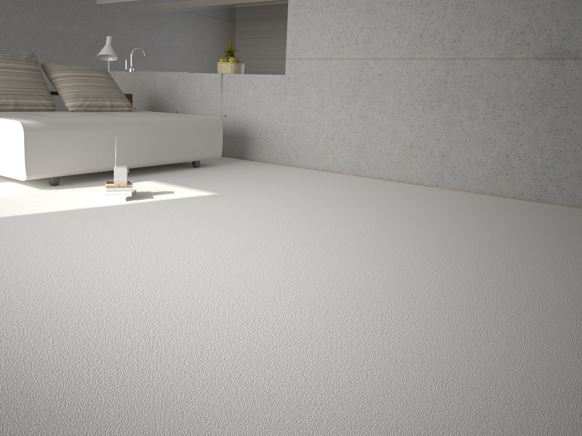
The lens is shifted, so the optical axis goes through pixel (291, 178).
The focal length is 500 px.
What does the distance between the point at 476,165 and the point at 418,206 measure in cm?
102

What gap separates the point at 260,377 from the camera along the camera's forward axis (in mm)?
1446

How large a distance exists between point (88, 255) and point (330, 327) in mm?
1283

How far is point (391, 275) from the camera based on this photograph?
232 cm

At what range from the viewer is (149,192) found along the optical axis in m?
3.90

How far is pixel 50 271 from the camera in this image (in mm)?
2185

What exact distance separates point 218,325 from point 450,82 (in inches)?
140

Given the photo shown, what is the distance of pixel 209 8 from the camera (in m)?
7.16

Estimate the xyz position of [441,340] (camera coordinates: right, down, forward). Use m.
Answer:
(0.51, 0.56, 1.71)

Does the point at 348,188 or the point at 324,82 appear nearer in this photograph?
the point at 348,188

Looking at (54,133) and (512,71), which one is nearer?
(54,133)

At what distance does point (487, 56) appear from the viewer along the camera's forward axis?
4357 mm

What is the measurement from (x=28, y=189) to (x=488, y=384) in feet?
11.6

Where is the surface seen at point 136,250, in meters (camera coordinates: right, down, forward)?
(-0.77, 0.36, 2.51)

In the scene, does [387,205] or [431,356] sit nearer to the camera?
[431,356]

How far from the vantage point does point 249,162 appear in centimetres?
586

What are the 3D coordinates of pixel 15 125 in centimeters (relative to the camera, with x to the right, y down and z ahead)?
(-202, -39, 369)

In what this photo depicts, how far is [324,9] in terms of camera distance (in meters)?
5.22

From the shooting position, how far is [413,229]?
3.17 meters

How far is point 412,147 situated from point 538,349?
3.29 m

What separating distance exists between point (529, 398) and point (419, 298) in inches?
27.3

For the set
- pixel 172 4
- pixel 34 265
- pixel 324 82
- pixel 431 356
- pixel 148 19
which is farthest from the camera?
pixel 148 19

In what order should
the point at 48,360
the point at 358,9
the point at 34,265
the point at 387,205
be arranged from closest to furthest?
the point at 48,360, the point at 34,265, the point at 387,205, the point at 358,9
